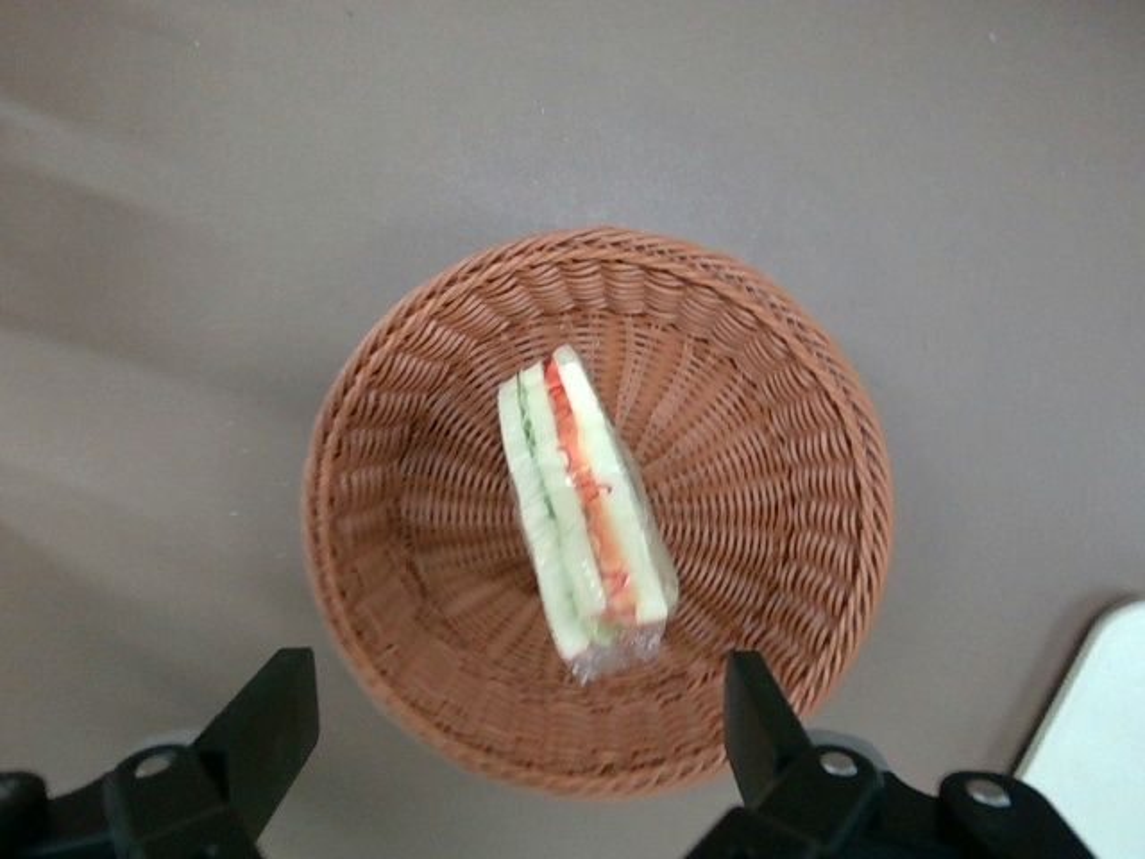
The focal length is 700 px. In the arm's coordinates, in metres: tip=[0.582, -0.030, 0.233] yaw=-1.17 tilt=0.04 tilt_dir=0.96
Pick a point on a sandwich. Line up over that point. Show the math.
Sandwich: pixel (582, 510)
Going straight down, the gripper lands at: (554, 522)
Error right in the image ≈ 0.012 m
Error up in the image ≈ 0.006 m
Image right, in the arm's axes = (cos(yaw), sin(yaw)) = (cos(-1.17), sin(-1.17)) = (0.390, -0.921)
Image up, in the arm's axes = (-sin(yaw), cos(yaw)) = (0.921, 0.390)
Move = error right × image right + error up × image up = 0.012 × (0.390, -0.921) + 0.006 × (0.921, 0.390) = (0.010, -0.009) m
Goal = tip + move = (0.582, -0.030) + (0.010, -0.009) = (0.592, -0.039) m
Length of the move = √(0.010² + (-0.009)²) = 0.013 m
Lined up before the move (within 0.02 m)? 0.013 < 0.02, so yes
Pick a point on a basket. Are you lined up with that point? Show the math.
Basket: pixel (770, 376)
Going straight down, the gripper lands at: (554, 522)
Error right in the image ≈ 0.108 m
Error up in the image ≈ 0.058 m
Image right, in the arm's axes = (cos(yaw), sin(yaw)) = (cos(-1.17), sin(-1.17)) = (0.390, -0.921)
Image up, in the arm's axes = (-sin(yaw), cos(yaw)) = (0.921, 0.390)
Move = error right × image right + error up × image up = 0.108 × (0.390, -0.921) + 0.058 × (0.921, 0.390) = (0.096, -0.077) m
Goal = tip + move = (0.582, -0.030) + (0.096, -0.077) = (0.678, -0.107) m
Length of the move = √(0.096² + (-0.077)²) = 0.123 m
Lined up (within 0.02 m)? 0.123 ≥ 0.02, so no
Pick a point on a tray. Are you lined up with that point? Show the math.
Tray: pixel (1104, 752)
Going straight down, the gripper lands at: (554, 522)
Error right in the image ≈ 0.323 m
Error up in the image ≈ -0.170 m
Image right, in the arm's axes = (cos(yaw), sin(yaw)) = (cos(-1.17), sin(-1.17)) = (0.390, -0.921)
Image up, in the arm's axes = (-sin(yaw), cos(yaw)) = (0.921, 0.390)
Move = error right × image right + error up × image up = 0.323 × (0.390, -0.921) + (-0.170) × (0.921, 0.390) = (-0.031, -0.364) m
Goal = tip + move = (0.582, -0.030) + (-0.031, -0.364) = (0.551, -0.394) m
Length of the move = √((-0.031)² + (-0.364)²) = 0.365 m
Lined up (within 0.02 m)? 0.365 ≥ 0.02, so no
